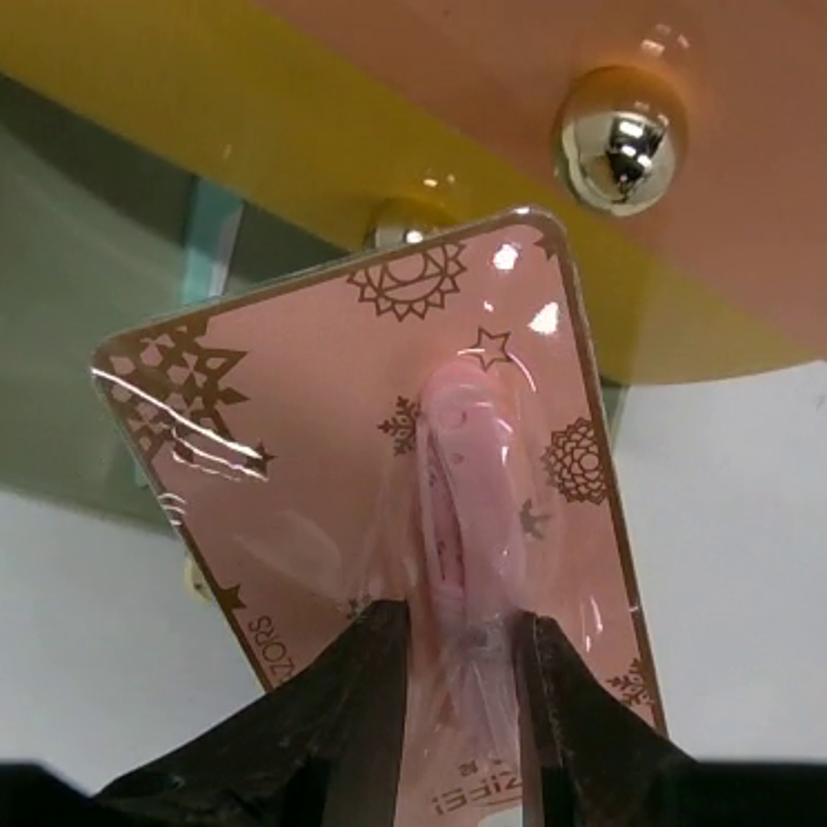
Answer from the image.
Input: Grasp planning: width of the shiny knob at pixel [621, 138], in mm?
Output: I'd put it at 21 mm.
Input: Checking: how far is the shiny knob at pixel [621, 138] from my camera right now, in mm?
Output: The camera is 140 mm from the shiny knob at pixel [621, 138].
